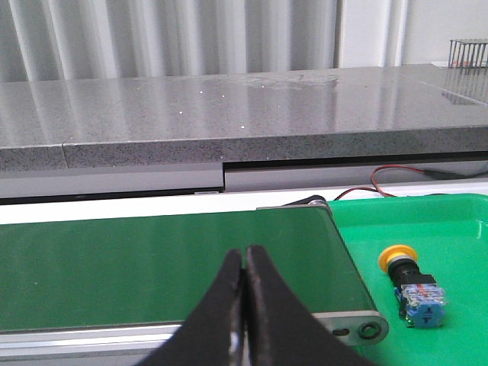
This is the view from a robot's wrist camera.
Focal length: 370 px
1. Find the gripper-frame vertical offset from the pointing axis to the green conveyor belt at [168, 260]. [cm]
Down 11.0 cm
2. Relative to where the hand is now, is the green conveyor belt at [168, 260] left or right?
Left
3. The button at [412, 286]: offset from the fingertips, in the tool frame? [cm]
Right 14.4 cm, down 13.6 cm and forward 17.8 cm
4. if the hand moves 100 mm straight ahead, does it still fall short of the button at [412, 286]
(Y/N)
Y
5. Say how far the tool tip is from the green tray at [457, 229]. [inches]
17.0 in
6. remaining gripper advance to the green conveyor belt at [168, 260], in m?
0.176 m
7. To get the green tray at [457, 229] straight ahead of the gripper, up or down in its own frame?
Down
